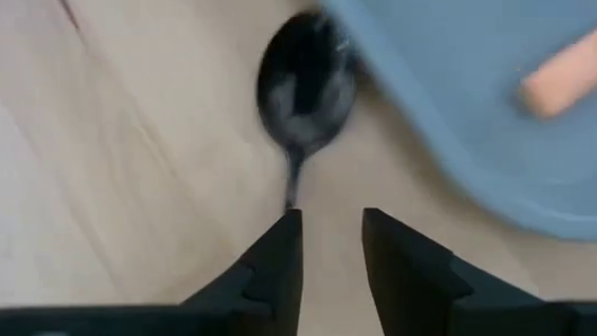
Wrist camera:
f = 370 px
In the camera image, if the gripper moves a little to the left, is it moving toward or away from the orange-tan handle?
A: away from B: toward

A: away from

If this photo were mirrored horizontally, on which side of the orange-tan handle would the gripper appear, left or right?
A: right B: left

A: right

